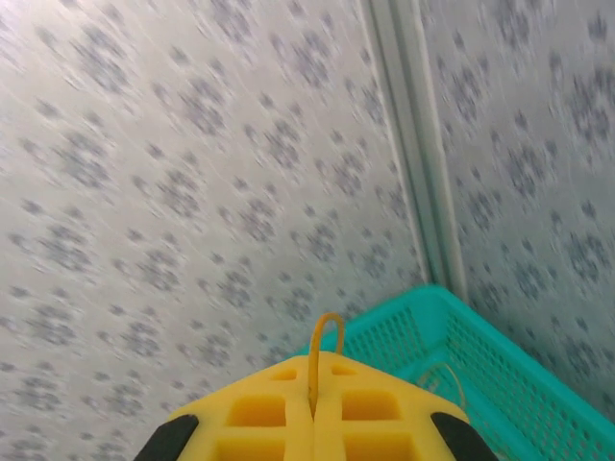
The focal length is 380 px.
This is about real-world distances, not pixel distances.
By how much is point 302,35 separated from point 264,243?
0.217 metres

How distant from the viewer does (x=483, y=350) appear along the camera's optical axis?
0.427 metres

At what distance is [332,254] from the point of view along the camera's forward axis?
46.4 centimetres

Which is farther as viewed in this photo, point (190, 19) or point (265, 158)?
point (265, 158)

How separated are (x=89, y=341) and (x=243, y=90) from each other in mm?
305

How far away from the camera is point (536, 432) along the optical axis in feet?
1.259

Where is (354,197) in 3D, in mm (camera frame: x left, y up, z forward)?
(-54, 40, 445)

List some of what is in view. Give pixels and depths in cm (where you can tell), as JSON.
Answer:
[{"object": "yellow wire", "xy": [314, 360]}, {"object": "green basket", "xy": [479, 376], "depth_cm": 45.2}]

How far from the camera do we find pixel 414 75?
37.7 centimetres

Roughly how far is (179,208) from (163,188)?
25mm

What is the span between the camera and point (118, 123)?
0.328 m

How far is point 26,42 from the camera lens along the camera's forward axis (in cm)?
28.6

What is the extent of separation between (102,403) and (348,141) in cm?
41.0

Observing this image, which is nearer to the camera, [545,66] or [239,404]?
[239,404]

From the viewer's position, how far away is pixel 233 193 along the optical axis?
0.390 meters

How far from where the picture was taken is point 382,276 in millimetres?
509

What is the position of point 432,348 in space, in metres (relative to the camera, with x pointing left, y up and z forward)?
(-0.173, -0.164, 0.521)

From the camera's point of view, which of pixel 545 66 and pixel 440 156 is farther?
pixel 440 156
